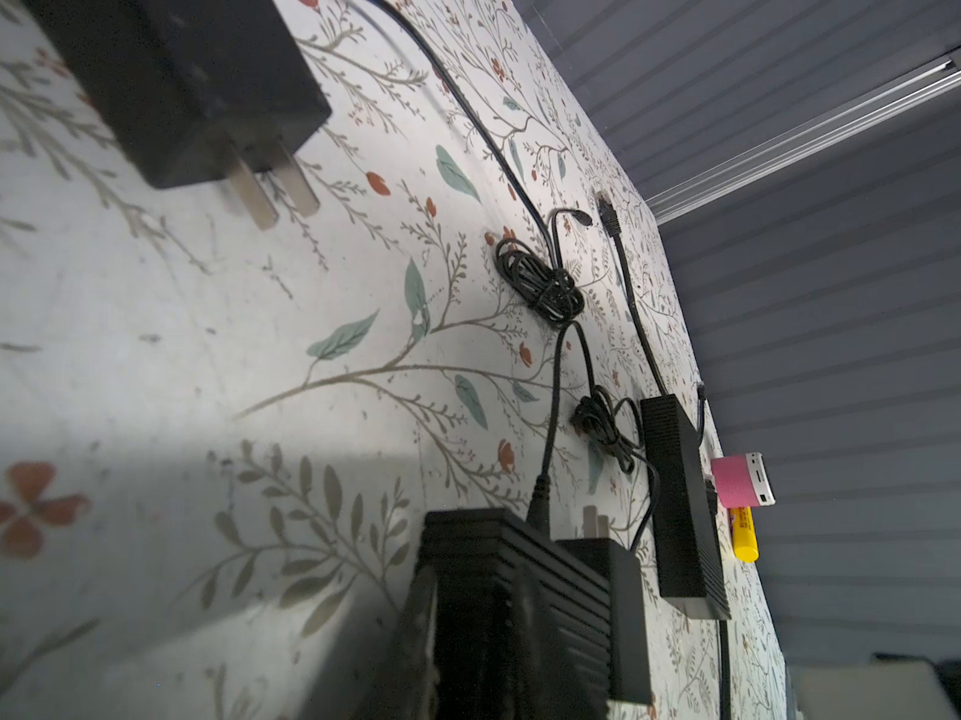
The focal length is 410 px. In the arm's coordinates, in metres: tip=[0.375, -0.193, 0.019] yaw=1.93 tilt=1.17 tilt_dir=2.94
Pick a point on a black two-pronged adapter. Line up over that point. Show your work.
Black two-pronged adapter: at (194, 76)
Going straight down, the gripper lands at: (469, 594)
Error right in the picture ≈ -0.078 m
Error up in the picture ≈ 0.077 m
Picture right, in the arm's axes = (cos(yaw), sin(yaw)) = (cos(1.93), sin(1.93)) = (-0.352, 0.936)
Picture up, in the arm's axes = (-sin(yaw), cos(yaw)) = (-0.936, -0.352)
Move = error right × picture right + error up × picture up = -0.078 × (-0.352, 0.936) + 0.077 × (-0.936, -0.352) = (-0.045, -0.100) m
New position = tip + move = (0.375, -0.193) + (-0.045, -0.100) = (0.330, -0.293) m
Distance to move = √((-0.045)² + (-0.100)²) = 0.110 m
Lined up to begin with (within 0.02 m)? 0.110 ≥ 0.02, so no
